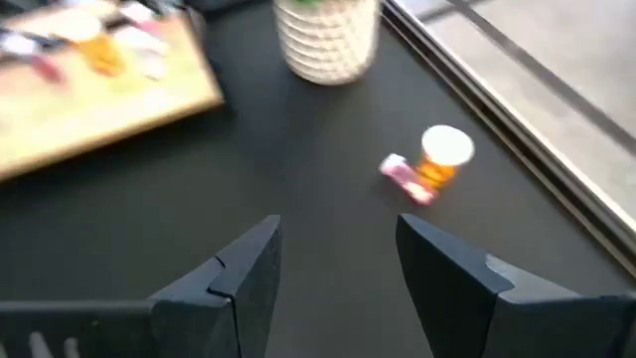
In the approach direction, what's the distance between the fingertips and the white cap at column 447, row 143 in mm?
Answer: 232
Is the white cap at column 447, row 143 positioned to the left or right of the gripper in this frame?
Answer: right
